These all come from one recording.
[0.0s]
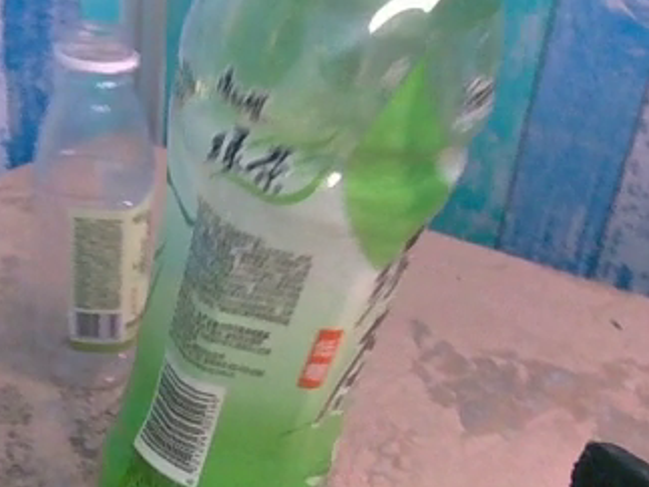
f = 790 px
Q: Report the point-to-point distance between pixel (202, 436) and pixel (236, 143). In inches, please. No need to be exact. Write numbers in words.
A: Three inches
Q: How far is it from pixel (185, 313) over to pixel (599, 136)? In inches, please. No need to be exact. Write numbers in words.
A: Twenty-two inches
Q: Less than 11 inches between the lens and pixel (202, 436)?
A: Yes
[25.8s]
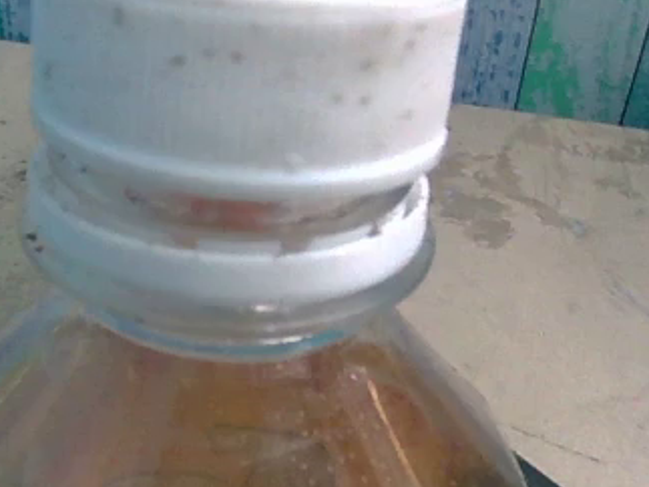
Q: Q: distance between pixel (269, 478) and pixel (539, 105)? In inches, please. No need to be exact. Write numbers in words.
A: Twenty-six inches
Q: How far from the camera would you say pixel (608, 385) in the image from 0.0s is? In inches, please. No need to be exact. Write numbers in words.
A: Twenty-one inches
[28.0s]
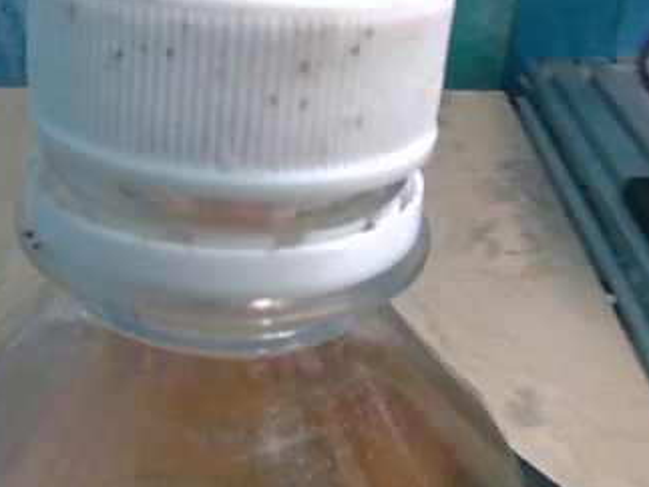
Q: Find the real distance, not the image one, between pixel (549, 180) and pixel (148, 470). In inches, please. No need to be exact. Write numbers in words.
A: Twenty inches
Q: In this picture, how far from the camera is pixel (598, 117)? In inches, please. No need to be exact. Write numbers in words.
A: Twenty-four inches
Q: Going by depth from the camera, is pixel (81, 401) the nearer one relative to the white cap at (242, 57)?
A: No
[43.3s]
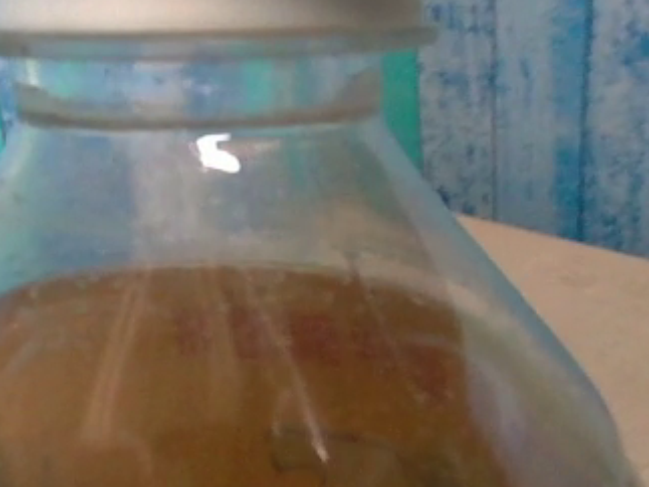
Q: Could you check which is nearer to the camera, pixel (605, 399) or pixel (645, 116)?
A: Pixel (605, 399)
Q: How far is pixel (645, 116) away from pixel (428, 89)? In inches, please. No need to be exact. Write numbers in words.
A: Eight inches
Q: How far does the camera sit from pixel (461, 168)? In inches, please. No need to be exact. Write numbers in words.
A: Thirty-one inches
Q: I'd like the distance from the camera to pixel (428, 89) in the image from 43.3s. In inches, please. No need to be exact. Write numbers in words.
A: Thirty inches
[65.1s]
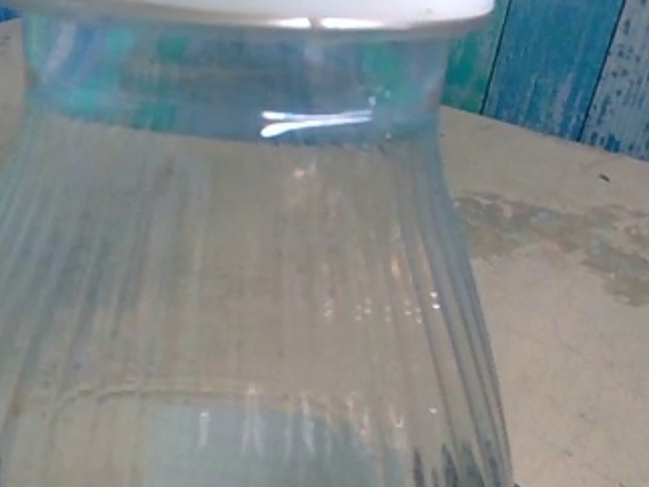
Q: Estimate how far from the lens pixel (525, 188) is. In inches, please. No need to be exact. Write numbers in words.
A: Twenty-one inches
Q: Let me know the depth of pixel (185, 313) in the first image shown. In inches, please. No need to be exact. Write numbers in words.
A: Seven inches
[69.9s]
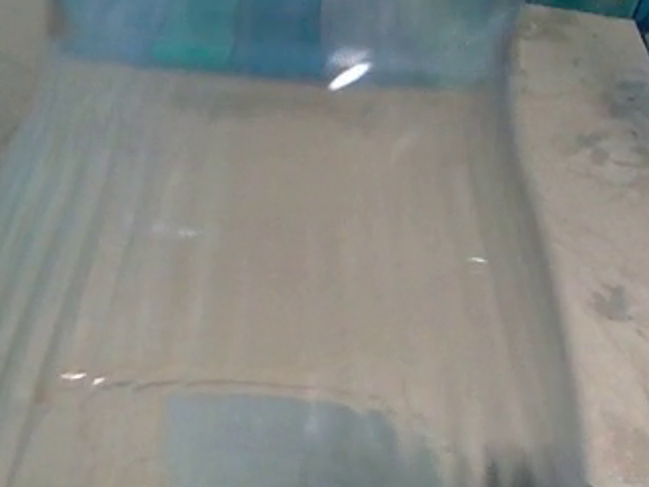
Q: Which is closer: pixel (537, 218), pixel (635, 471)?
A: Pixel (635, 471)
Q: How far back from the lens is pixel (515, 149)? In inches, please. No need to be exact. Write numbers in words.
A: Sixteen inches
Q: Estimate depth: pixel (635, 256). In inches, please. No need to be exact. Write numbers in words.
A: Fourteen inches
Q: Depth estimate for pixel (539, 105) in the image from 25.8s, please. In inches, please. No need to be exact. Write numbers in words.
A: Twenty-six inches
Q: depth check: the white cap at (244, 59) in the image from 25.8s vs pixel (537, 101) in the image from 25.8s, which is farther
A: Pixel (537, 101) in the image from 25.8s
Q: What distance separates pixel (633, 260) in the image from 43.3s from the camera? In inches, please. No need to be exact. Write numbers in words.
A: Twenty-four inches
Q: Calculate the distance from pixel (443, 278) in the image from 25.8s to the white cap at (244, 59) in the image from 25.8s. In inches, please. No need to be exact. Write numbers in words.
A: Fourteen inches
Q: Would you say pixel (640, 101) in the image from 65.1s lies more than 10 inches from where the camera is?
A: Yes
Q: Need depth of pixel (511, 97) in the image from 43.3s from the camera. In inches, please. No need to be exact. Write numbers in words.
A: Twenty-eight inches
